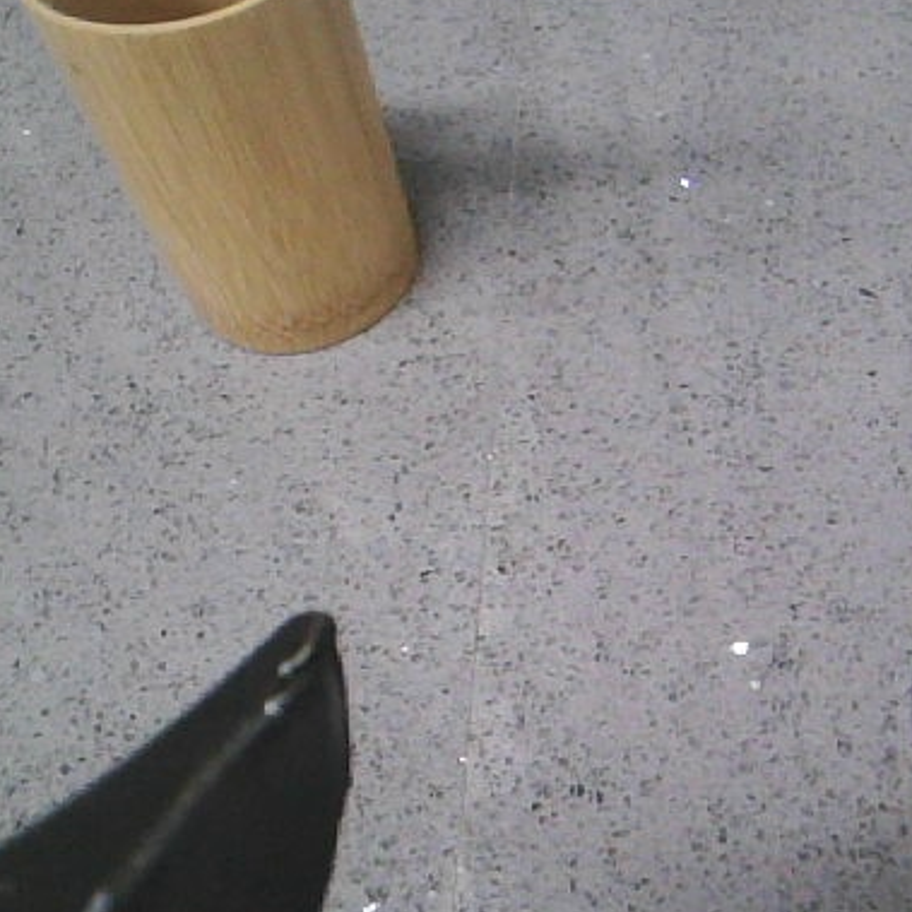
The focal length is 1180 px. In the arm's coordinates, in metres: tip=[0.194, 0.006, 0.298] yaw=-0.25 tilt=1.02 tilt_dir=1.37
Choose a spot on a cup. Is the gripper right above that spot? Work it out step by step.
Cup: pixel (222, 85)
Spot straight below the gripper: below the image
Gap right in the image ≈ -0.110 m
Gap up in the image ≈ 0.192 m
Image right, in the arm's axes = (cos(yaw), sin(yaw)) = (cos(-0.25), sin(-0.25)) = (0.969, -0.247)
Image up, in the arm's axes = (-sin(yaw), cos(yaw)) = (0.247, 0.969)
Move = gap right * image right + gap up * image up = -0.110 * (0.969, -0.247) + 0.192 * (0.247, 0.969) = (-0.059, 0.213) m
Goal = tip + move = (0.194, 0.006) + (-0.059, 0.213) = (0.135, 0.219) m
Distance to move = sqrt((-0.059)^2 + 0.213^2) = 0.221 m
Lined up (within 0.02 m)? 0.221 >= 0.02, so no
